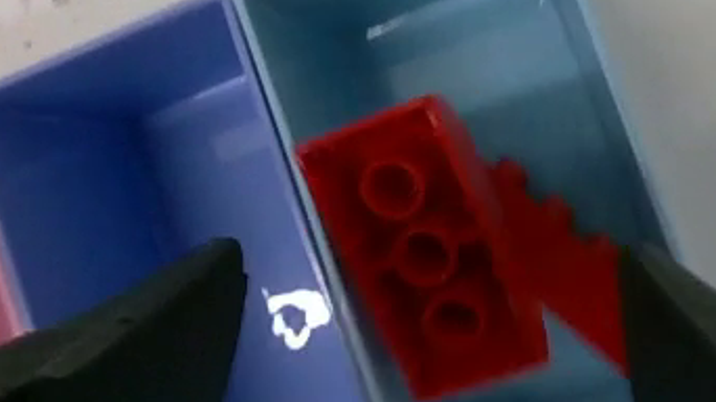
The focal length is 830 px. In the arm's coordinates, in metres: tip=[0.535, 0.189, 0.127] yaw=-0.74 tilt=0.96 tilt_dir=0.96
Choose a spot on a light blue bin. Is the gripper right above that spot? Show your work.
Light blue bin: at (457, 3)
Going straight down, the gripper lands at: (468, 252)
Gap right in the image ≈ -0.014 m
Gap up in the image ≈ 0.073 m
Image right, in the arm's axes = (cos(yaw), sin(yaw)) = (cos(-0.74), sin(-0.74)) = (0.738, -0.674)
Image up, in the arm's axes = (-sin(yaw), cos(yaw)) = (0.674, 0.738)
Move = gap right × image right + gap up × image up = -0.014 × (0.738, -0.674) + 0.073 × (0.674, 0.738) = (0.039, 0.063) m
Target = tip + move = (0.535, 0.189) + (0.039, 0.063) = (0.574, 0.252) m
Length of the move = √(0.039² + 0.063²) = 0.074 m
Lined up (within 0.02 m)? 0.074 ≥ 0.02, so no
